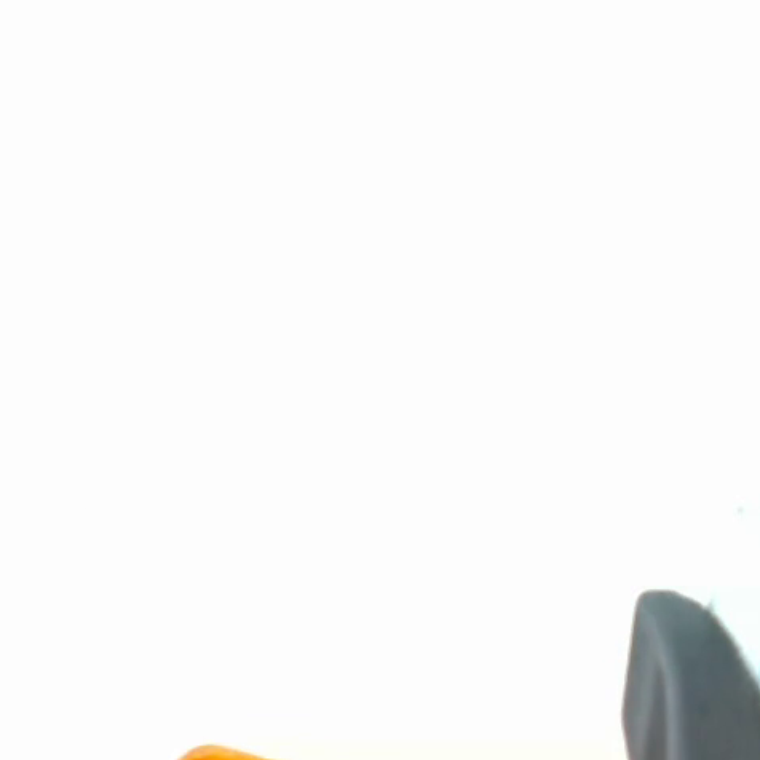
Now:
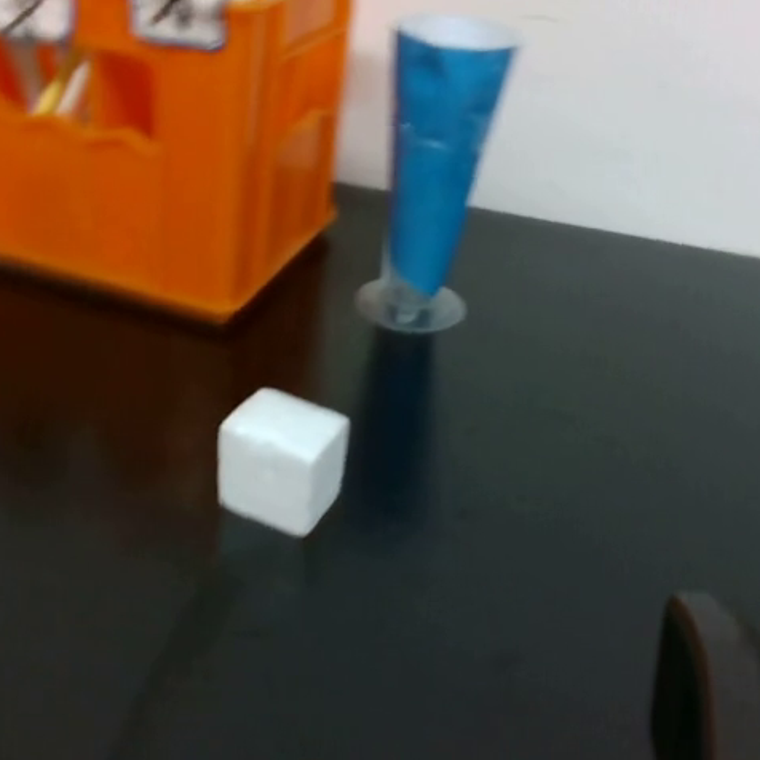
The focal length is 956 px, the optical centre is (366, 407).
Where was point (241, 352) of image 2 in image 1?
out of view
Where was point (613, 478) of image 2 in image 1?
out of view
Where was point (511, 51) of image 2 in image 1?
out of view
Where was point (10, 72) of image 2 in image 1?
out of view
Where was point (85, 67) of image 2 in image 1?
out of view
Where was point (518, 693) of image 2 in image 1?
out of view
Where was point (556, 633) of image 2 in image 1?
out of view
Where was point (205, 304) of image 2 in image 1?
out of view
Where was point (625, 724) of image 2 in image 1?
out of view
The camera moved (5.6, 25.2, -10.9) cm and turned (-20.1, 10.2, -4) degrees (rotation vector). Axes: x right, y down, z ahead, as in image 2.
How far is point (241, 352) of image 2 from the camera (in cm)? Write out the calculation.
Same point in image 1: out of view, so can't triangulate
Depth ≈ 41.9 cm
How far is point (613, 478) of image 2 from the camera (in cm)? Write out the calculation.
Same point in image 1: out of view, so can't triangulate
Depth ≈ 36.7 cm
